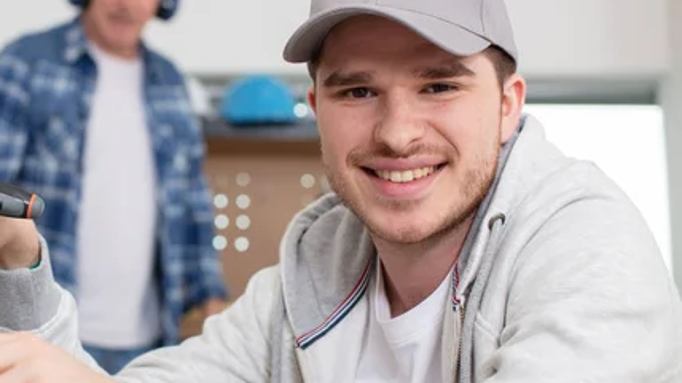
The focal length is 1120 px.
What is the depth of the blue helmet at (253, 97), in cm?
327.7
